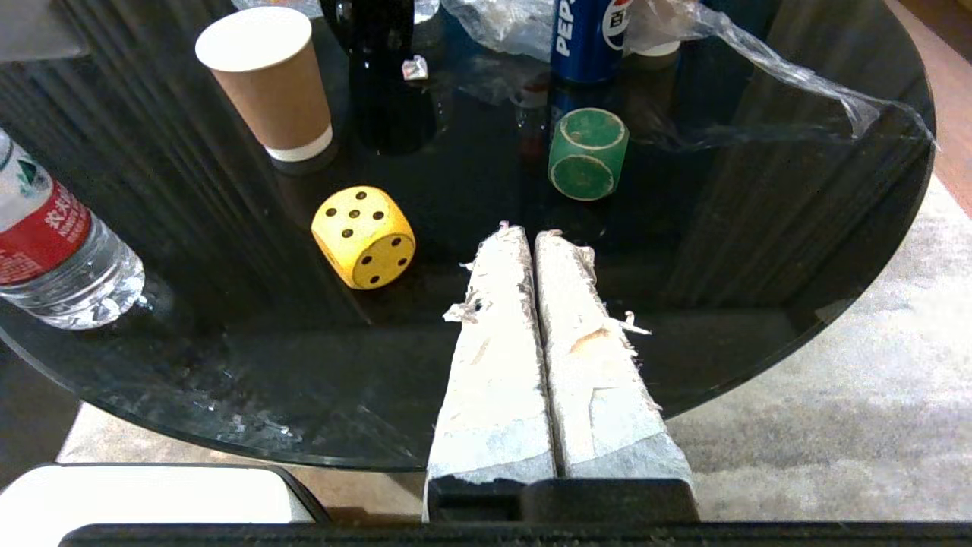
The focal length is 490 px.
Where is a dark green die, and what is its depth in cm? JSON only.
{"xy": [588, 153], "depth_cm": 33.1}
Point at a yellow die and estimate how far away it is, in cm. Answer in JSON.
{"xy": [364, 237], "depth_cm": 29.3}
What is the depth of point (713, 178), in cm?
37.9
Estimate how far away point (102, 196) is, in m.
0.39
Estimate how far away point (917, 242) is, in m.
0.86
